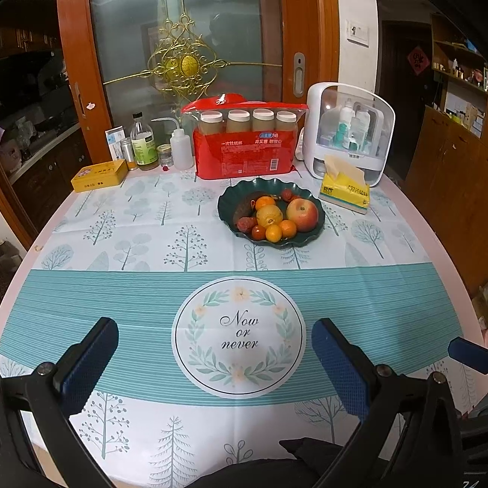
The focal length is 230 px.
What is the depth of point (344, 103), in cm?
49.5
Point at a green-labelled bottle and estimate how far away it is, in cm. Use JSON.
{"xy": [143, 143], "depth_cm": 64.4}
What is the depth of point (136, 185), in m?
0.654
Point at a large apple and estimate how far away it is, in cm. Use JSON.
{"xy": [303, 214], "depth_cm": 42.8}
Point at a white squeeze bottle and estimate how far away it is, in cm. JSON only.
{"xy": [181, 147], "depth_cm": 64.1}
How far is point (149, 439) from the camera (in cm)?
22.8
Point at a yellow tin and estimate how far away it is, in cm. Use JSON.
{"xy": [100, 175], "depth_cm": 64.3}
